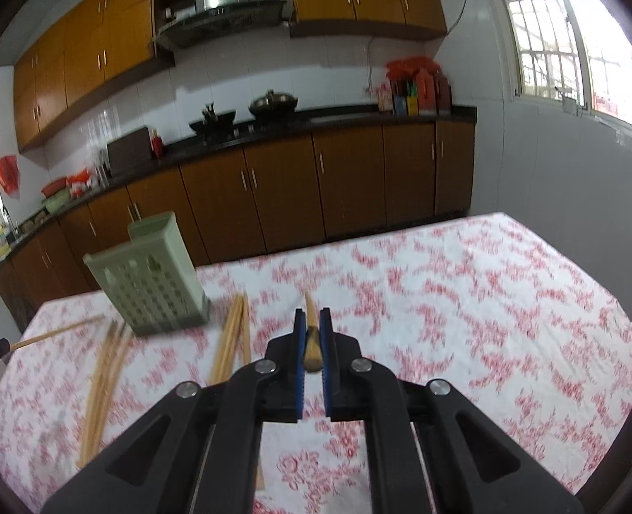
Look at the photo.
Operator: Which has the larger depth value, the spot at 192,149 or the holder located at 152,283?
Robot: The spot at 192,149.
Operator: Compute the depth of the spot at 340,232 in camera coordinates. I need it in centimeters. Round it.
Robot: 161 cm.
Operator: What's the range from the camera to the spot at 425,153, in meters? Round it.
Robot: 1.41 m.
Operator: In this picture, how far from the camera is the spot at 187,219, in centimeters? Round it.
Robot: 136 cm.
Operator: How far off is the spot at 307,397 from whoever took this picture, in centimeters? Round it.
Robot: 22 cm.
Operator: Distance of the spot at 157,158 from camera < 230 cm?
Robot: Yes.
